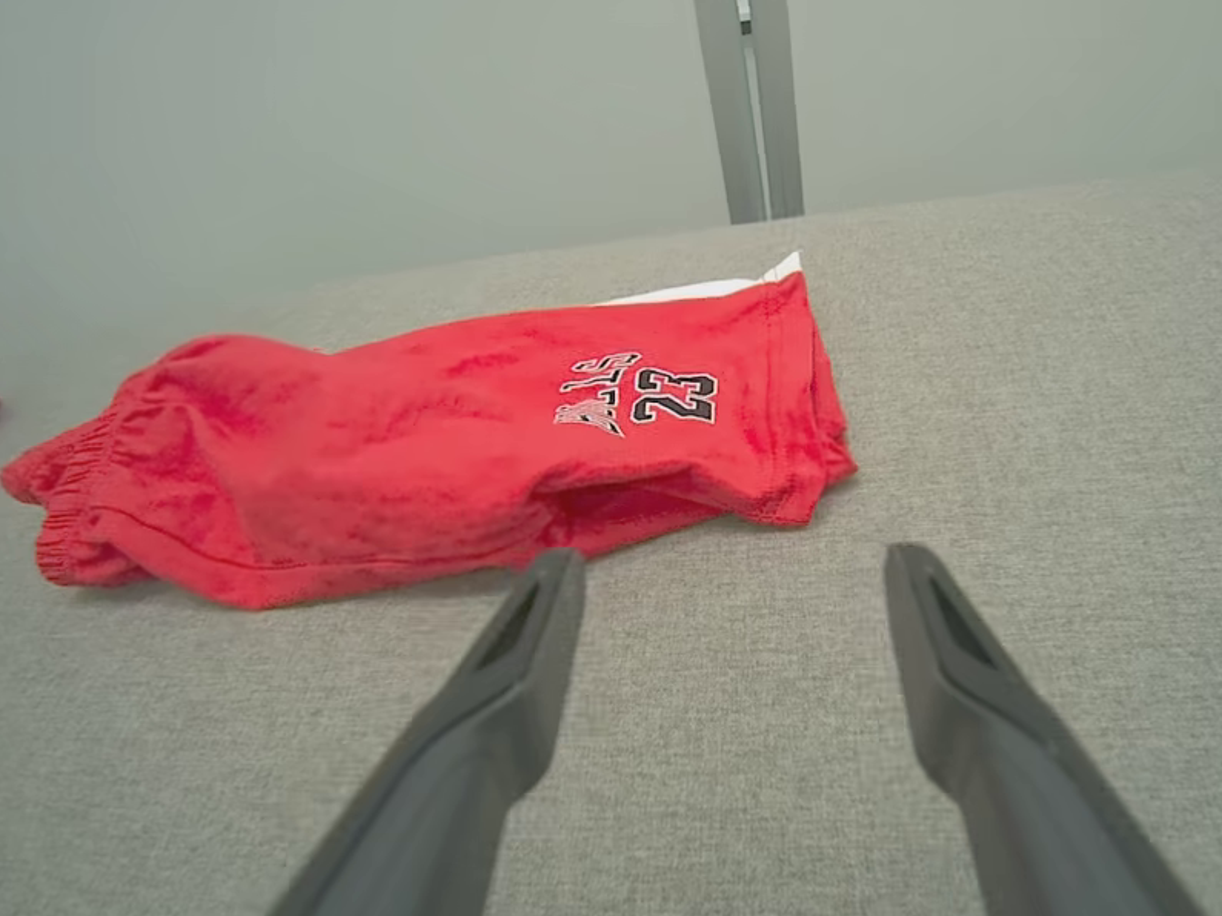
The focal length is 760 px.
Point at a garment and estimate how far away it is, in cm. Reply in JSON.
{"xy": [286, 474], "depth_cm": 24.6}
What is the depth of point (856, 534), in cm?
24.4
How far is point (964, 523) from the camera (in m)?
0.24
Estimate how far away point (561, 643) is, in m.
0.09
